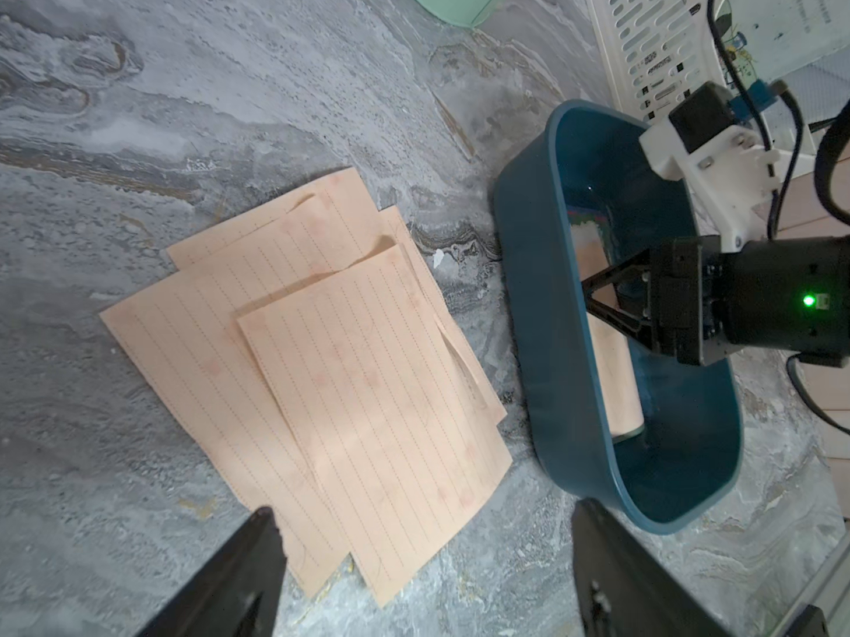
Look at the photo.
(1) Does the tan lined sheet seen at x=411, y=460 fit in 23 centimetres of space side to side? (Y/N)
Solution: Y.
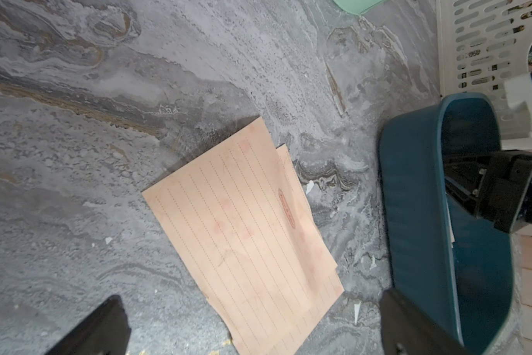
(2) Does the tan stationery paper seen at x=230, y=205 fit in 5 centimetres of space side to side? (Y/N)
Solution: N.
